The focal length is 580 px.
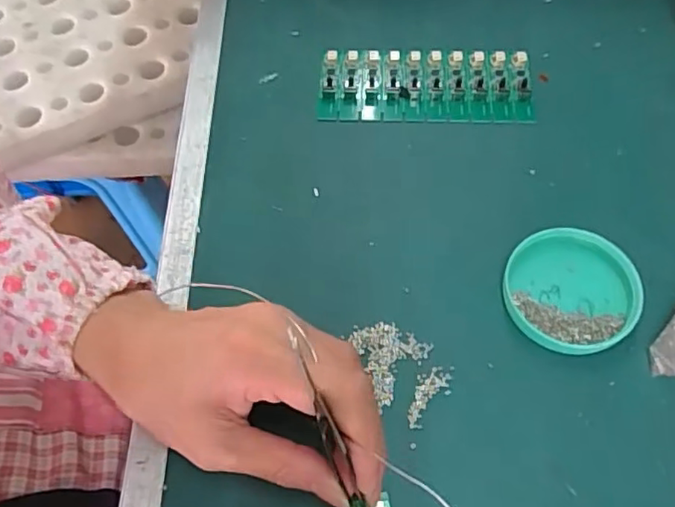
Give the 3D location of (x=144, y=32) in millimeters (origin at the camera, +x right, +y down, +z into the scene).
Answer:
(-221, -254, 672)

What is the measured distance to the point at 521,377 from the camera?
291mm

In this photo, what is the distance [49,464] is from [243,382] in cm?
24.4

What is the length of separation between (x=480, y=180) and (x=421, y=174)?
0.035 m

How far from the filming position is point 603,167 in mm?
351

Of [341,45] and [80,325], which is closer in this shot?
[80,325]

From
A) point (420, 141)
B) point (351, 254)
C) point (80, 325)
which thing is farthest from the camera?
point (420, 141)

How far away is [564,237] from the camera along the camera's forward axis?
1.039 ft

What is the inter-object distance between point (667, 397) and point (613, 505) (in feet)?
0.199

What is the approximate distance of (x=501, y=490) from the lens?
0.879ft

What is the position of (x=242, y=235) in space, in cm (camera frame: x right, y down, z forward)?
(-5.5, -1.0, 34.1)

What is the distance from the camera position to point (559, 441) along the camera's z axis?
10.93 inches

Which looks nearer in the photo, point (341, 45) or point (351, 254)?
point (351, 254)

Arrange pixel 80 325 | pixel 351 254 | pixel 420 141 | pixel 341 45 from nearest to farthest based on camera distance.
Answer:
pixel 80 325, pixel 351 254, pixel 420 141, pixel 341 45

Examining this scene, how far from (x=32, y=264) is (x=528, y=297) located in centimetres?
24.3

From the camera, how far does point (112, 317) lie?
26.5 cm

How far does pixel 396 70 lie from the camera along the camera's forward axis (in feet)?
1.279

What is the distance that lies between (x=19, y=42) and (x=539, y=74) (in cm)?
57.9

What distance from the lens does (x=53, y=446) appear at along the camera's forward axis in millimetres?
397

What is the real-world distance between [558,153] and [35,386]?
0.389 m

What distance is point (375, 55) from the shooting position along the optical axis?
39.5cm

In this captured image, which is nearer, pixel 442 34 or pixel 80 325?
pixel 80 325

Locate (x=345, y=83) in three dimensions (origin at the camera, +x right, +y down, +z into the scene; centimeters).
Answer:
(0.5, -11.2, 38.5)
